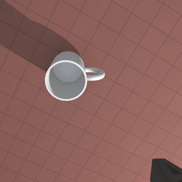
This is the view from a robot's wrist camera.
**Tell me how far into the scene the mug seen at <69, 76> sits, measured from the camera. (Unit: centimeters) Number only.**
45.2

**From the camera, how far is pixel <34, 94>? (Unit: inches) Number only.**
18.2

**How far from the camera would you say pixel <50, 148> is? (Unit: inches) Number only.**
20.1

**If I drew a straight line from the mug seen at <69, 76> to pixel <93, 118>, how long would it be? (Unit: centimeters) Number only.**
11.7

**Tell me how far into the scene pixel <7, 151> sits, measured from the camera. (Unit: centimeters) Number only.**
50.4

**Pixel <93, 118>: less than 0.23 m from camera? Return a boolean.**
false

